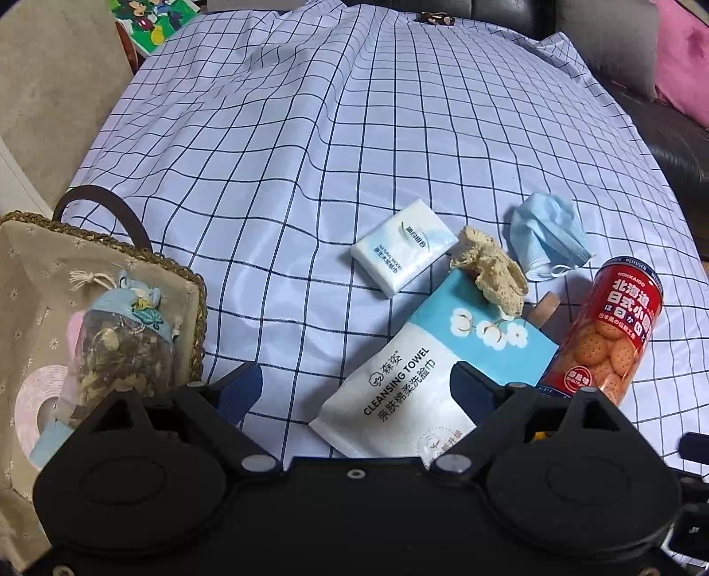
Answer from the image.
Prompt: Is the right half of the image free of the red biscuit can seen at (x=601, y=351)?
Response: no

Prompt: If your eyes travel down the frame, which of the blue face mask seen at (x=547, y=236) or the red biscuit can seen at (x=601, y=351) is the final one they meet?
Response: the red biscuit can

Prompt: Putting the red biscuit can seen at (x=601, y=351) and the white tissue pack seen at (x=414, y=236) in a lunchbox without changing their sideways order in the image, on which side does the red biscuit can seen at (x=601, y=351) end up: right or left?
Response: right

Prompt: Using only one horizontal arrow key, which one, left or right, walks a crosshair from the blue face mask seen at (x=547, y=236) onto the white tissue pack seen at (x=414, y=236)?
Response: left

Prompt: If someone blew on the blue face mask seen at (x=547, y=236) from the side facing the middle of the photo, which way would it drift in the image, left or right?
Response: right

